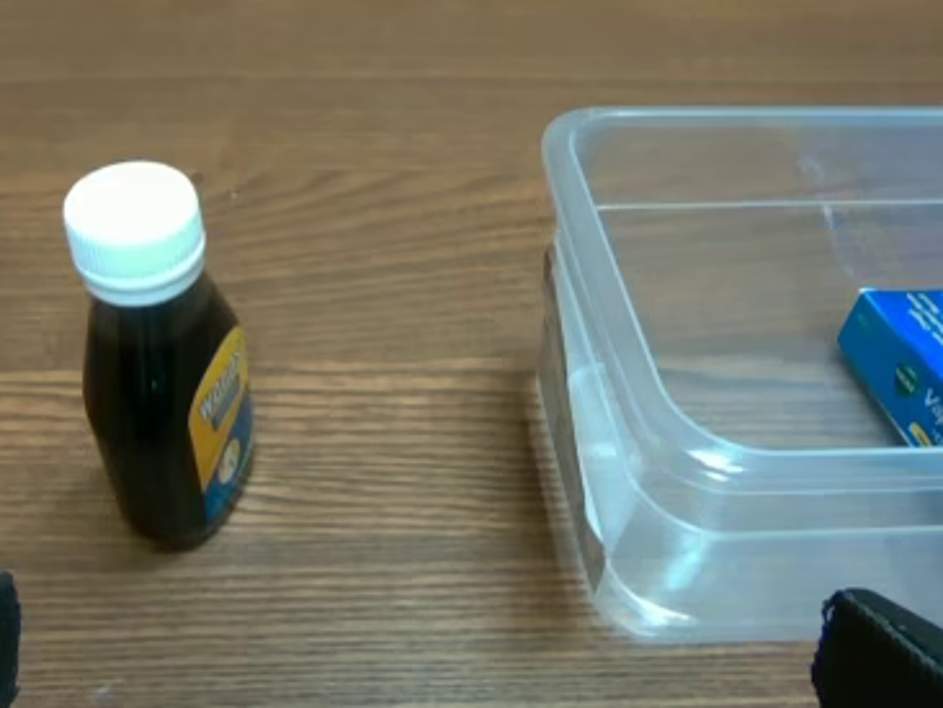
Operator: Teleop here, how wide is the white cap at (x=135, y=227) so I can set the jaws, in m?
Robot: 0.028
